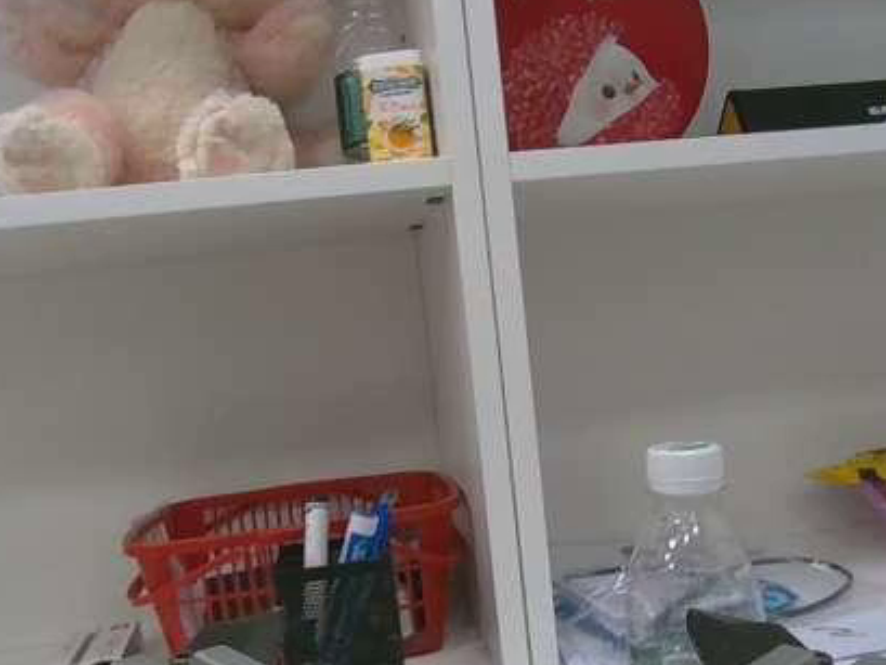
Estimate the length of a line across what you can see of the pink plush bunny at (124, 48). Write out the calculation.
Physical size ≈ 23.3 cm
Opposite edges: (3, 48), (328, 48)
Size in pixels = 328 − 3 = 325 px
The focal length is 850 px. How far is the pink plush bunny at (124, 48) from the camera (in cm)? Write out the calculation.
Distance from the camera = focal length × physical size ÷ size in pixels = 850 × 23.3 ÷ 325 = 60.9 cm
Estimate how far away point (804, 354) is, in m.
0.823
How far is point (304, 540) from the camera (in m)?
0.583
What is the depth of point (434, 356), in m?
0.728
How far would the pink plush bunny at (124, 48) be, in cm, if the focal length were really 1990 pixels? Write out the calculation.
Distance from the camera = focal length × physical size ÷ size in pixels = 1990 × 23.3 ÷ 325 = 142.7 cm
